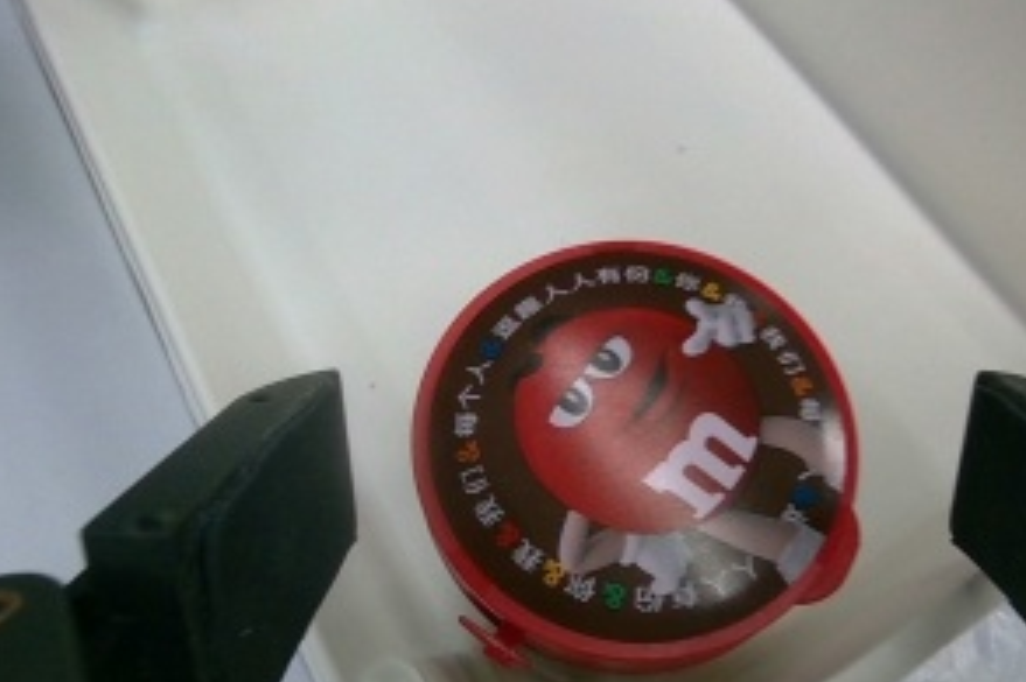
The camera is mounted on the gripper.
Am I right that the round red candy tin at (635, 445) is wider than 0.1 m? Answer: no
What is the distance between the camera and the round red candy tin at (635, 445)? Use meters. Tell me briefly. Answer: Its depth is about 0.106 m.
